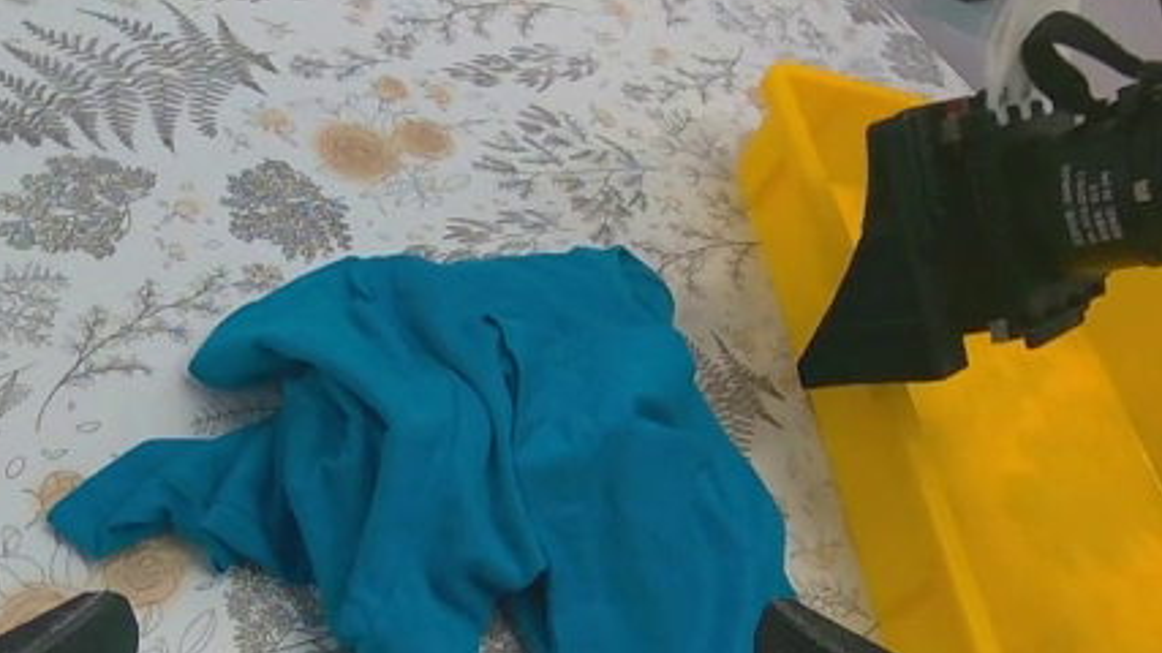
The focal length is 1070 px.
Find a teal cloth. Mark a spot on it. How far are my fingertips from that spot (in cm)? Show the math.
Where the fingertips would meet: pixel (436, 618), depth ≈ 14.9 cm
Teal cloth: pixel (496, 431), depth ≈ 36.8 cm
Ahead = object depth - fingertip depth = 36.8 - 14.9 = 21.9 cm
Right of the fingertips ≈ 1.8 cm
Down from the fingertips ≈ -3.8 cm
Straight-line distance = √(ahead² + right² + down²) = √(21.9² + 1.8² + (-3.8)²) = 22.3 cm
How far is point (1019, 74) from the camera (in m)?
0.394
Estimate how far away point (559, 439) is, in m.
0.375
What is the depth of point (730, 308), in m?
0.544
